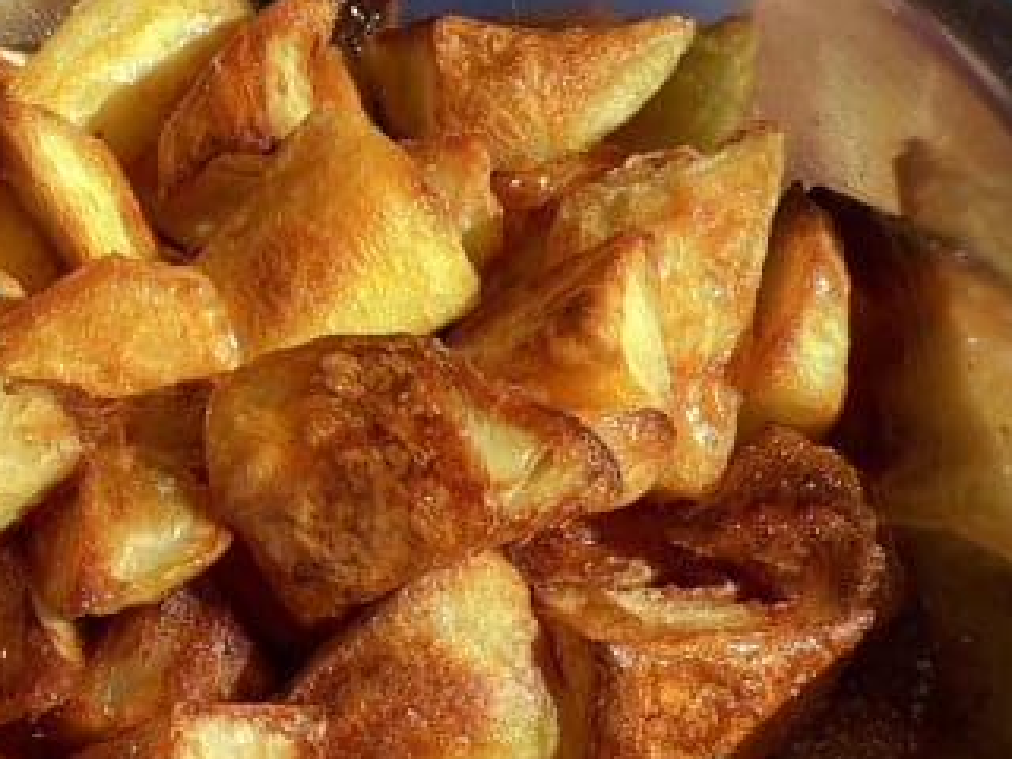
In this picture, how far from the camera is the golden brown potato located at (387, 466), in centimeters?
=> 34.9 cm
Give the depth of the spot at (978, 684) relative to the camera. In centimeters, please.
=> 37.2 cm
Find the depth of the spot at (760, 99). In centimeters, please.
=> 43.0 cm
Camera-to-spot at (861, 216) range, in centimeters?
=> 41.7 cm
Determine whether the spot at (589, 286) is located at a distance greater than 90 cm from the camera. Reply YES or NO.
=> NO
how far is it the golden brown potato located at (387, 466) to the spot at (760, 99)
In centimeters, please.
=> 11.3 cm
